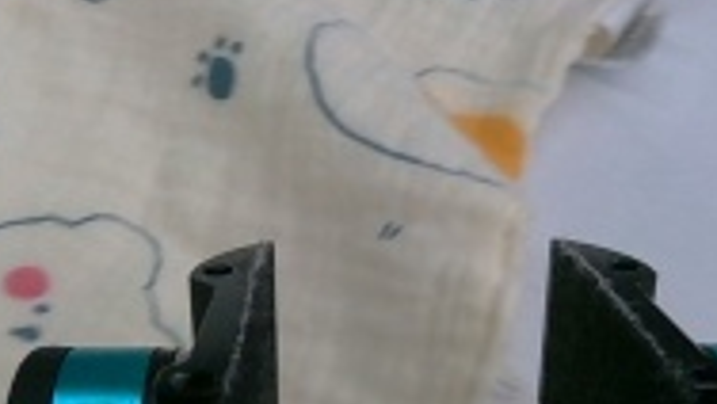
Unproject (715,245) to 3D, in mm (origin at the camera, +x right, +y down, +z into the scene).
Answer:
(80, 10, 189)

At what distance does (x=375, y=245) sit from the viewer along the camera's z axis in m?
0.16

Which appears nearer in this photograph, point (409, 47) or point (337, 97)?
point (337, 97)

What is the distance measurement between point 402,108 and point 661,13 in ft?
0.35

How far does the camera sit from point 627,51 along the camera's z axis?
0.768ft

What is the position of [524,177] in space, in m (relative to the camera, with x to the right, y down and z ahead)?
(0.038, -0.005, 0.196)

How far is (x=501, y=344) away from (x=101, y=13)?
5.01 inches

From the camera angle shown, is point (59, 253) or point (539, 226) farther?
point (539, 226)

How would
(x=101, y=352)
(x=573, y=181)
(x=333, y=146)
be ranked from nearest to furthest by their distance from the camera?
(x=101, y=352) < (x=333, y=146) < (x=573, y=181)

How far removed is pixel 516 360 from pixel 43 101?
0.12 m

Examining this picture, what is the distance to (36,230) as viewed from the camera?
16.9 centimetres

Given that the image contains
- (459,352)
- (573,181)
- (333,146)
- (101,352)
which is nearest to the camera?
(101,352)

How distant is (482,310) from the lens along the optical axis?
15.2 cm

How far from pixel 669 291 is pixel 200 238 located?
3.94 inches

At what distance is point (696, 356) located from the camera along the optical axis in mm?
75

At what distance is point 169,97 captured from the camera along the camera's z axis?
0.625 ft

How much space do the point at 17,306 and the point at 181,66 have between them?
6.8cm

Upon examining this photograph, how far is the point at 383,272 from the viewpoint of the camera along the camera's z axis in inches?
6.35

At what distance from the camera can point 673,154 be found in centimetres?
20.7

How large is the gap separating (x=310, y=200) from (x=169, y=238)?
0.03m

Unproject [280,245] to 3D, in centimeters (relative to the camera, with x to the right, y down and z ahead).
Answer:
(-1.6, 0.9, 17.0)

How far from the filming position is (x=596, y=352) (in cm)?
8.9

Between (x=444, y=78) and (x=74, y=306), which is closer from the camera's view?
(x=74, y=306)
